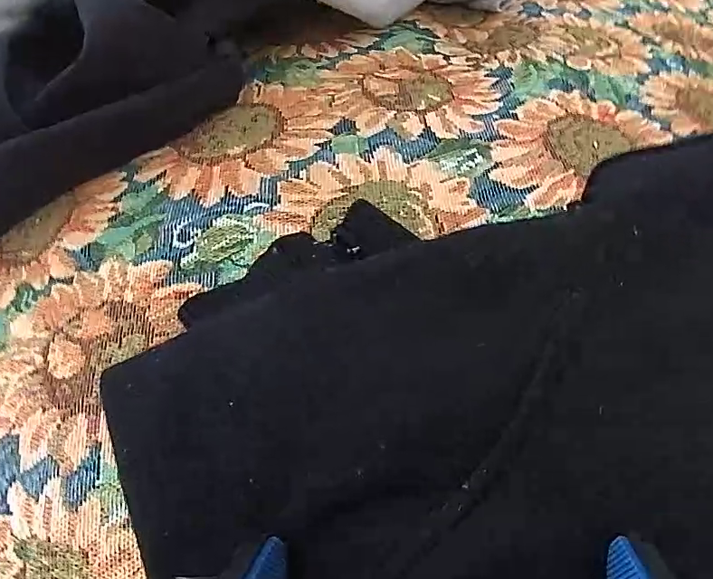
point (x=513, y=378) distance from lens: 123 millimetres
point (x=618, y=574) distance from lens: 93 millimetres
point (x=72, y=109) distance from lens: 187 millimetres
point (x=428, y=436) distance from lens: 119 millimetres
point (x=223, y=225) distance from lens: 193 millimetres
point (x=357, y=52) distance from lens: 262 millimetres
